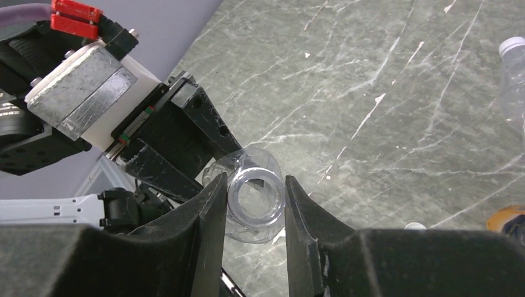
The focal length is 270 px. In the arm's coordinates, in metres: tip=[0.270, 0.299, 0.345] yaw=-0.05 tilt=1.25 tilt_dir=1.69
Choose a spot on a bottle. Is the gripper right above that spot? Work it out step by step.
Bottle: at (511, 100)
Going straight down, the gripper lands at: (355, 221)
Gap right in the image ≈ 0.236 m
Gap up in the image ≈ 0.163 m
Image right, in the arm's axes = (cos(yaw), sin(yaw)) = (cos(-0.05), sin(-0.05)) = (0.999, -0.050)
Image up, in the arm's axes = (-sin(yaw), cos(yaw)) = (0.050, 0.999)
Move = gap right × image right + gap up × image up = 0.236 × (0.999, -0.050) + 0.163 × (0.050, 0.999) = (0.244, 0.151) m
New position = tip + move = (0.270, 0.299) + (0.244, 0.151) = (0.514, 0.450) m
Length of the move = √(0.244² + 0.151²) = 0.287 m
Lined up (within 0.02 m)? 0.287 ≥ 0.02, so no
